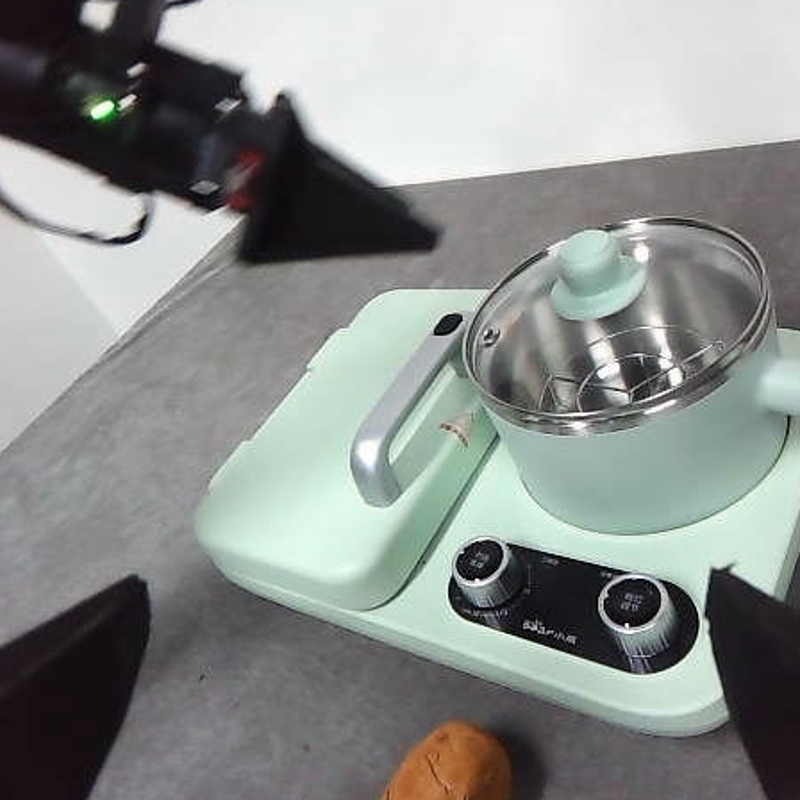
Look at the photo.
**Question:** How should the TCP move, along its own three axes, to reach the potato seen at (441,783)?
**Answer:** Right: 0.6 cm, down: 22.8 cm, forward: 18.3 cm.

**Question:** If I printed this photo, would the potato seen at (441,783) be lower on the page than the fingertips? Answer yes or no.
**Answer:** Yes.

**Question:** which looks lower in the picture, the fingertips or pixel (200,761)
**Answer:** Pixel (200,761).

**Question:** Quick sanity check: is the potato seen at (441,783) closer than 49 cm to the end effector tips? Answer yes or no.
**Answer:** Yes.

